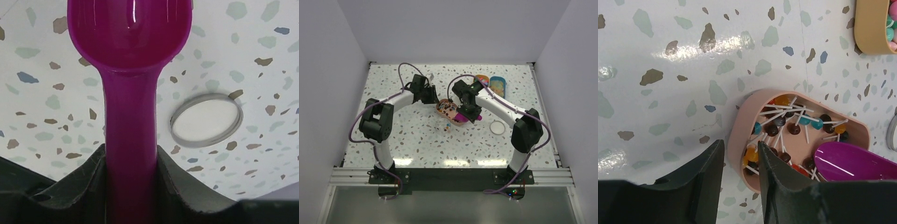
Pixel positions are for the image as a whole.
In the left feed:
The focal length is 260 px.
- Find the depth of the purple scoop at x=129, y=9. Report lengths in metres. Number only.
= 0.088
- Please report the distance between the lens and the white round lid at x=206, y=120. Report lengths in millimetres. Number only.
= 316
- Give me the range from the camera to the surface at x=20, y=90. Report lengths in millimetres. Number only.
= 244
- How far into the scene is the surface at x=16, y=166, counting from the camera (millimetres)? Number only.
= 323
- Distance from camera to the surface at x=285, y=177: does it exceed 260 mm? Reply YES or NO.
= YES
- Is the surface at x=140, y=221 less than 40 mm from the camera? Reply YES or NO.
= NO
